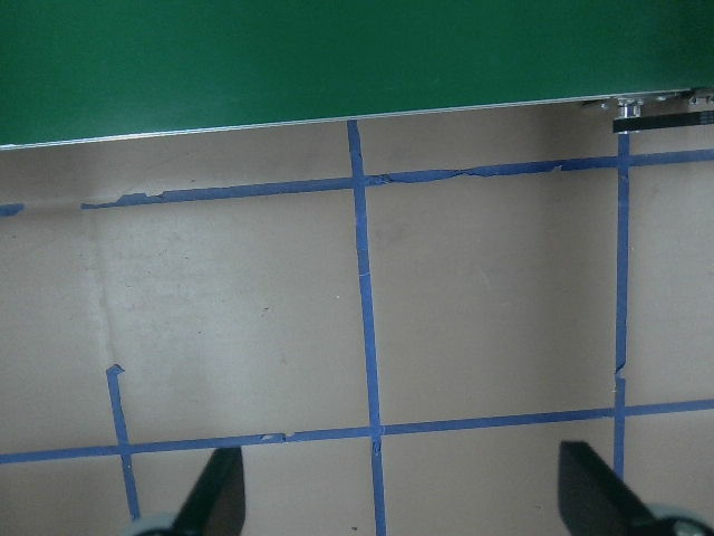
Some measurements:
Which is nearer in depth, the spot at pixel (536,28) or the spot at pixel (643,489)?

That would be the spot at pixel (536,28).

Which is nearer in depth, the spot at pixel (40,54) or the spot at pixel (401,404)?

That would be the spot at pixel (40,54).

Please determine how far apart the spot at pixel (196,160) and the spot at pixel (40,54) are.

My estimate is 137 mm.

Quick one: depth of the spot at pixel (598,424)?

Around 510 mm.

The spot at pixel (536,28) from the spot at pixel (643,489), distance?

My estimate is 455 mm.

How far away from the viewer does the spot at pixel (196,160) sit?

I'd estimate 462 mm.

distance camera the spot at pixel (479,335)

The spot at pixel (479,335) sits about 492 mm away.

